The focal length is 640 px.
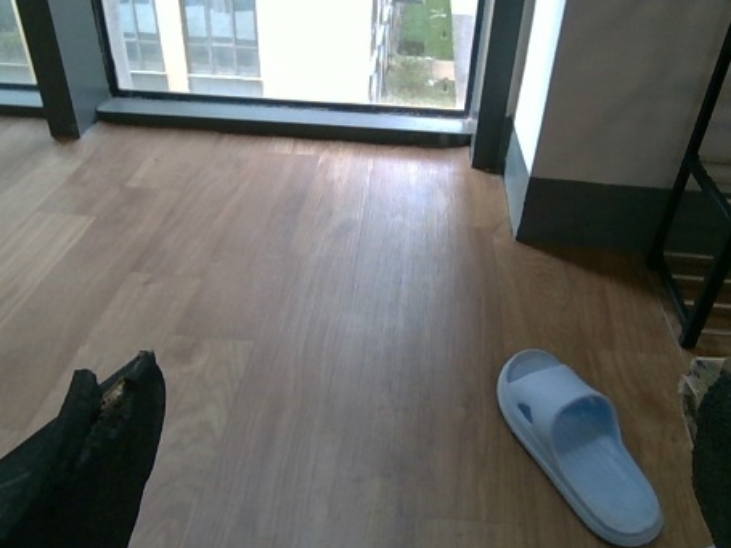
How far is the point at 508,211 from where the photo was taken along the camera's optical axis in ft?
3.84

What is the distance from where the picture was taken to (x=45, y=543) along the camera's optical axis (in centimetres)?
7.1

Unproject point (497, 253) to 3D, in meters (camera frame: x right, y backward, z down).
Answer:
(0.215, -1.053, -0.035)

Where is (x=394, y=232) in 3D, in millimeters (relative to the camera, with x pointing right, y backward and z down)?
(50, -1111, -73)

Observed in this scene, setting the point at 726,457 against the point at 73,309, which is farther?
the point at 73,309

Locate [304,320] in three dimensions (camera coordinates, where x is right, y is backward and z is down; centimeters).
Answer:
(-8.6, -91.1, 6.5)

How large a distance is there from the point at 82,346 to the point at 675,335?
0.81 metres

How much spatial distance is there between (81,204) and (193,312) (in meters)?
0.43

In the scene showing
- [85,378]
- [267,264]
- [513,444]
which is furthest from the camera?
[267,264]

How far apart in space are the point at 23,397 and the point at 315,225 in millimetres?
528

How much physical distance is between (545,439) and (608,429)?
0.07 metres

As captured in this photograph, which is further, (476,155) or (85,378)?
(476,155)

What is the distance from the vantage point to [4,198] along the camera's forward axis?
1213 millimetres

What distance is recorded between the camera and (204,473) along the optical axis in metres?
0.72

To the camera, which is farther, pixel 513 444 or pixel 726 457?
pixel 513 444

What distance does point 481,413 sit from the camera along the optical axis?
0.78 m

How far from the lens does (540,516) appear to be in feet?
2.23

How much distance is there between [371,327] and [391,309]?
0.154 feet

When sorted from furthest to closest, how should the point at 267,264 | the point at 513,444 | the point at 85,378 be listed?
the point at 267,264 > the point at 513,444 > the point at 85,378

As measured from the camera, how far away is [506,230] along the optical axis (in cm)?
111.0

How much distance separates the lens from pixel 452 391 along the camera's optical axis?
807 mm

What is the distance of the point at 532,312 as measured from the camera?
0.93 metres

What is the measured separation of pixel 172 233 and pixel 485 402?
0.61 meters
